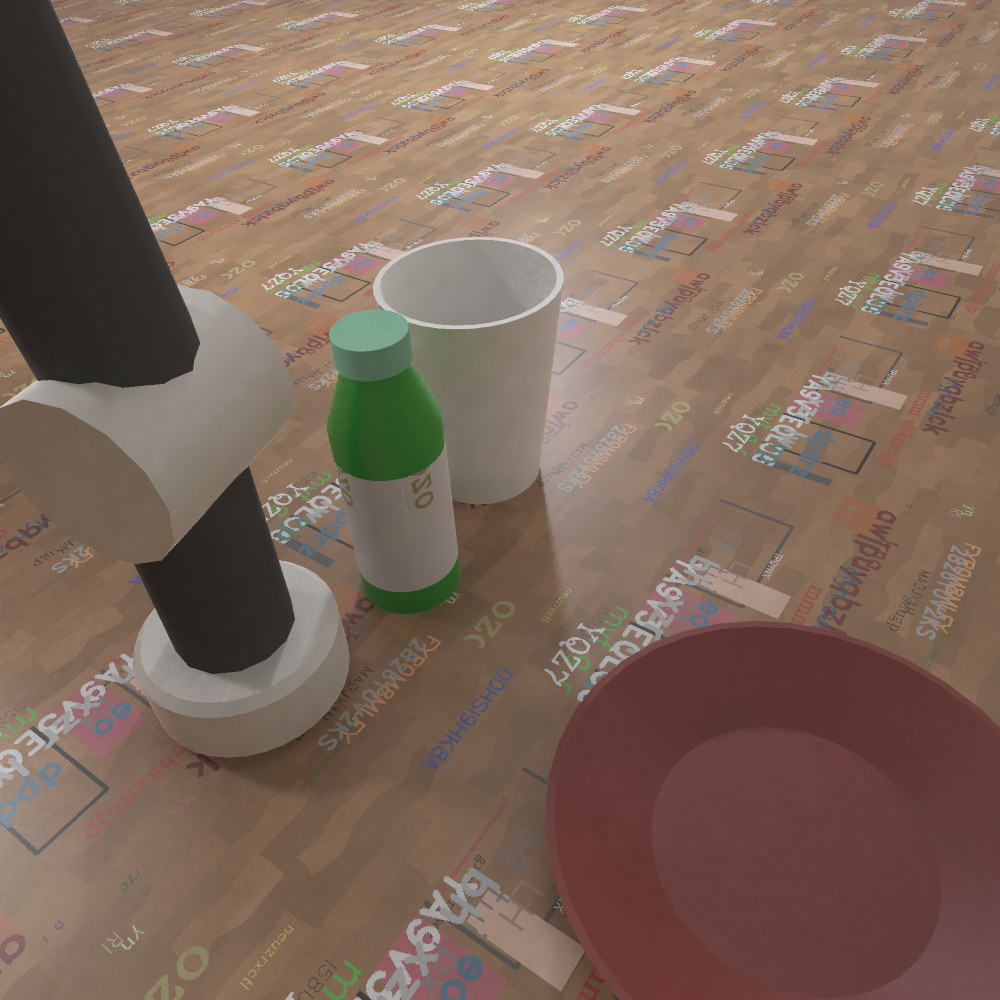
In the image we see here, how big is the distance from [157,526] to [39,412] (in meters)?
0.045

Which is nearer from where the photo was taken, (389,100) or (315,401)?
(315,401)

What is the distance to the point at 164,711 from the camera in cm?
33.1

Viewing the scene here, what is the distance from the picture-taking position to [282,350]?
57.4 cm

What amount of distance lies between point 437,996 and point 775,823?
0.428 ft

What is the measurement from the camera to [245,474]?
0.298 meters

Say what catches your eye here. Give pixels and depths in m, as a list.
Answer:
- plate [779,823]: 0.311 m
- cup [485,359]: 0.380 m

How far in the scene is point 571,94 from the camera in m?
0.932

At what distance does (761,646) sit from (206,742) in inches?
8.76

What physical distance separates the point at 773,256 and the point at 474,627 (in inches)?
15.83

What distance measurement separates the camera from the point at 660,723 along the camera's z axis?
336 mm

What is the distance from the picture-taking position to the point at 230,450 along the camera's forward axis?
27.2 centimetres

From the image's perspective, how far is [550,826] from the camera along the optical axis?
293 millimetres

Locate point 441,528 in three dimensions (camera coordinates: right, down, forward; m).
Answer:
(-0.025, 0.012, 0.375)

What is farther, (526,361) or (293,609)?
(526,361)

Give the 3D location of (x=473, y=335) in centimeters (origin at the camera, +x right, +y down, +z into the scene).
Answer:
(-1.1, -7.0, 36.9)

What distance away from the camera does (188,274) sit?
662 mm

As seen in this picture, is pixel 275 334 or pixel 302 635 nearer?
pixel 302 635
